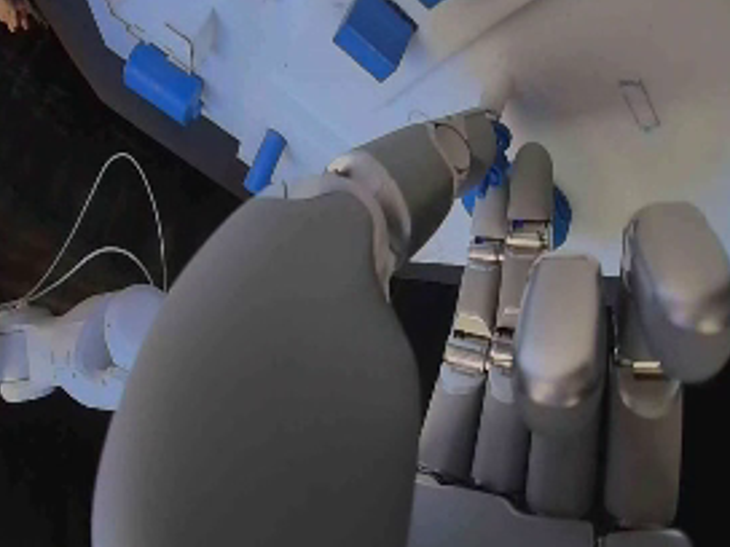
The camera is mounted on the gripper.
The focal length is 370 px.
The physical width of the small blue block seen at 374,30 comes out to 0.021 m.
Seen from the camera, the small blue block seen at 374,30 lies at a depth of 0.107 m.
